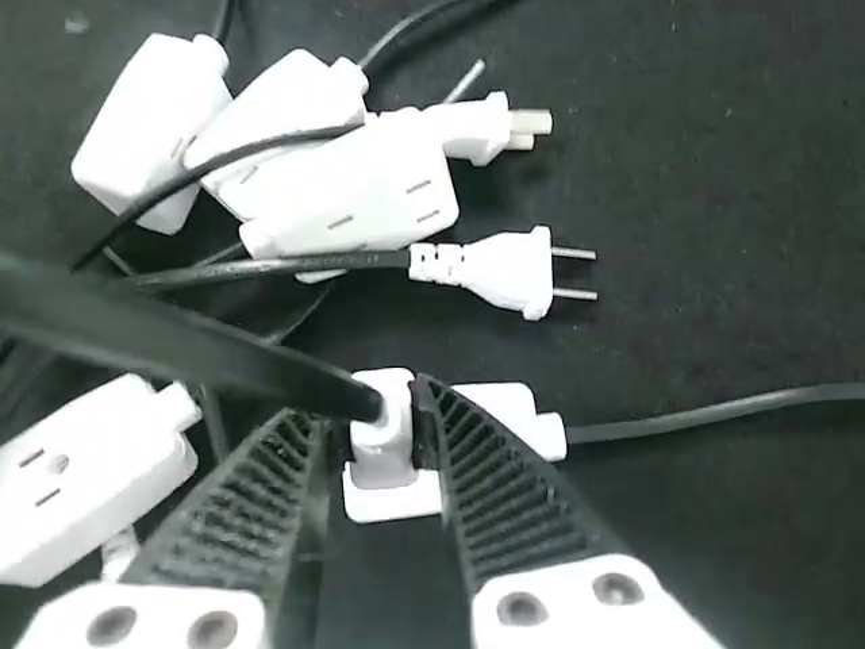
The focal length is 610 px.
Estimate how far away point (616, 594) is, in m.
0.079
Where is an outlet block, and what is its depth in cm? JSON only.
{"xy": [356, 191], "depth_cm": 15.1}
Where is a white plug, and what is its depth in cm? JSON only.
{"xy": [384, 436], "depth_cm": 12.0}
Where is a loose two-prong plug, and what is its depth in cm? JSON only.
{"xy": [506, 267], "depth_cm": 16.1}
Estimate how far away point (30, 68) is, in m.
0.196
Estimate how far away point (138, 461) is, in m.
0.142
